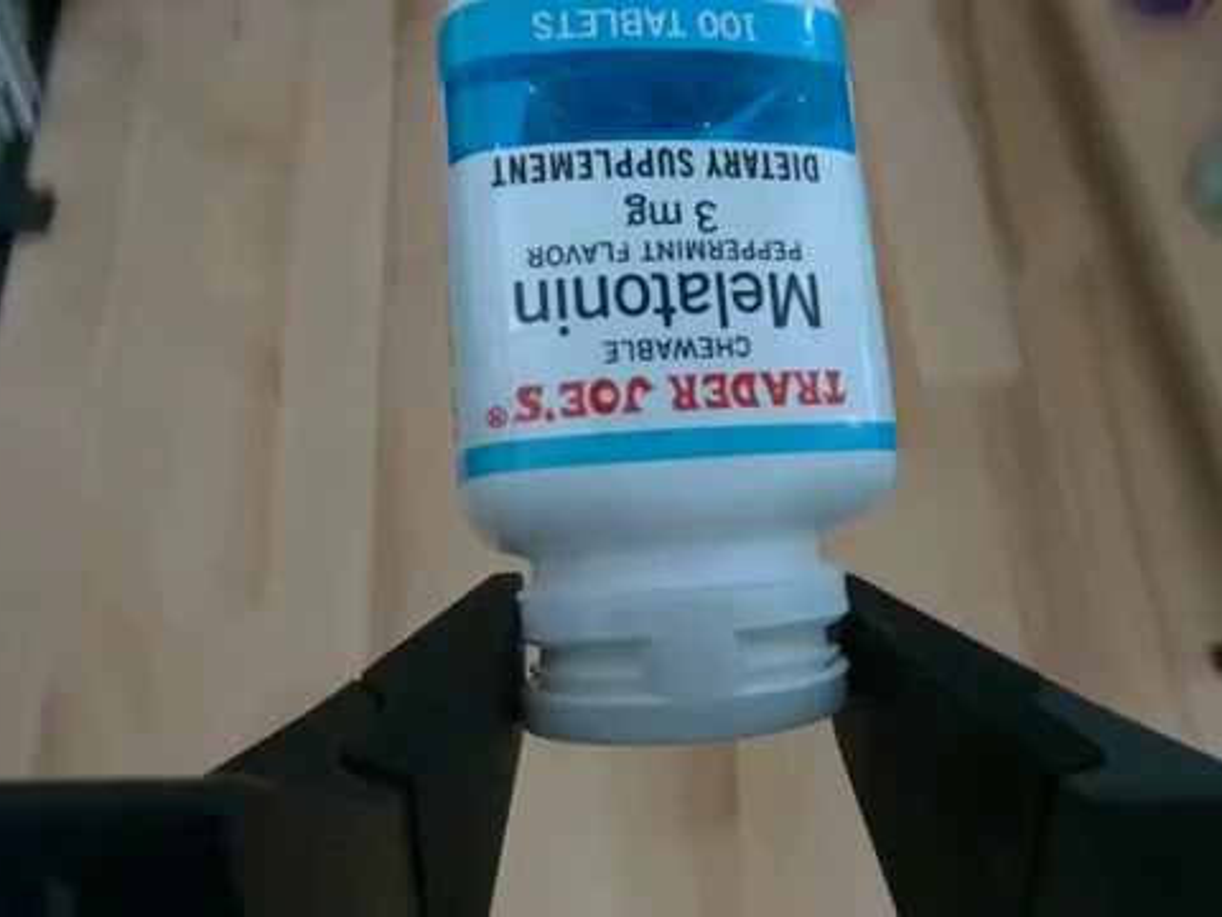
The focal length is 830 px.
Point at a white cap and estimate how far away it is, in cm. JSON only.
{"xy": [675, 666], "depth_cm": 8.4}
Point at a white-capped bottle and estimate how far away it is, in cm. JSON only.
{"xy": [675, 396], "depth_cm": 8.2}
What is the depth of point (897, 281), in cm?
35.8
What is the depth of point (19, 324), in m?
0.398
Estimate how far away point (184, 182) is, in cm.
41.6
